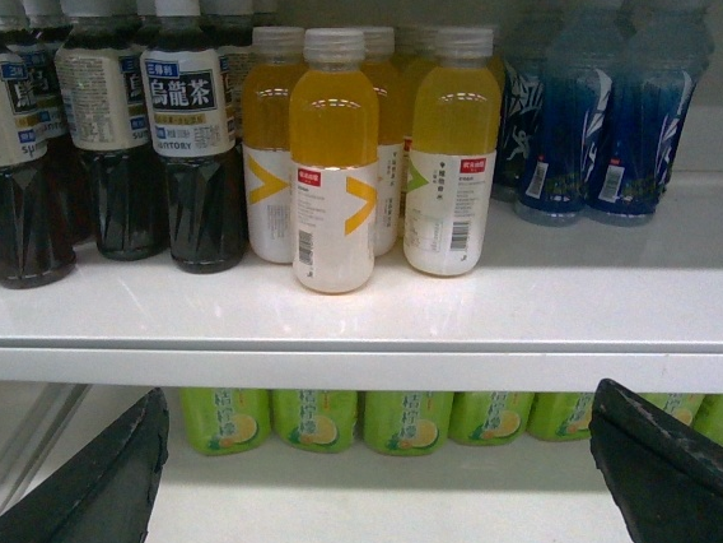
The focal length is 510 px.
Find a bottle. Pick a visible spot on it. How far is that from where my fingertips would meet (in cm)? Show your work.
Where the fingertips would meet: at (374, 402), depth ≈ 10.1 cm
Bottle: at (334, 102), depth ≈ 33.0 cm
Forward = object depth − fingertip depth = 33.0 − 10.1 = 22.9 cm
Right of the fingertips ≈ -0.6 cm
Down from the fingertips ≈ -14.3 cm
Straight-line distance = √(forward² + right² + down²) = √(22.9² + (-0.6)² + (-14.3)²) = 27.0 cm
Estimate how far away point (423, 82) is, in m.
0.372
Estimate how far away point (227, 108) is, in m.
0.379
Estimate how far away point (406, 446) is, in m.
0.566
